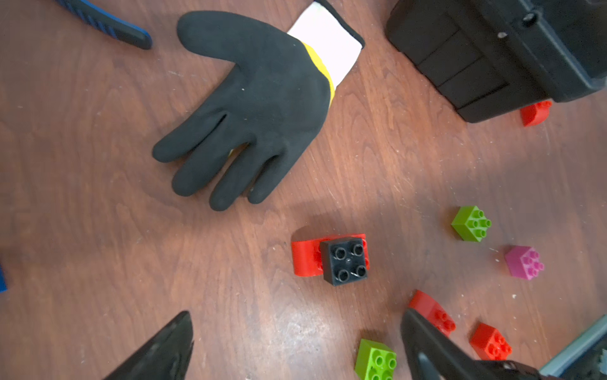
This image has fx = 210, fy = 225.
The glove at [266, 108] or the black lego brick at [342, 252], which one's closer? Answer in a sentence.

The black lego brick at [342, 252] and the glove at [266, 108] differ in depth, and the closer of them is the black lego brick.

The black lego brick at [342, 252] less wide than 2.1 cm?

no

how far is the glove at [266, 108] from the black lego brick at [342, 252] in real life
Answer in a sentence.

The segment joining the black lego brick at [342, 252] and the glove at [266, 108] has a length of 14.7 cm.

